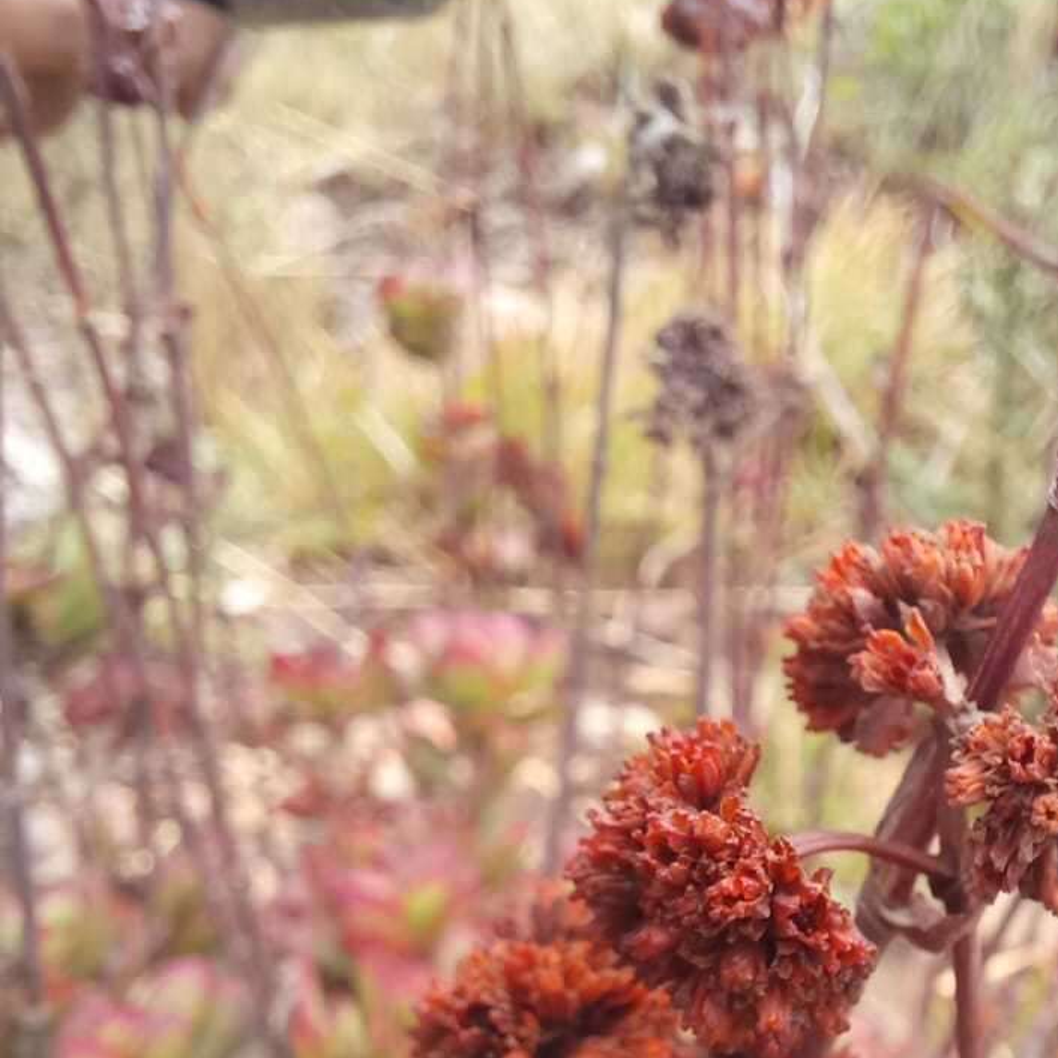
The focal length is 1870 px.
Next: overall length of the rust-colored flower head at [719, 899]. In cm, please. 2.7 centimetres.
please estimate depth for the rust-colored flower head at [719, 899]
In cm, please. 15.4 centimetres.
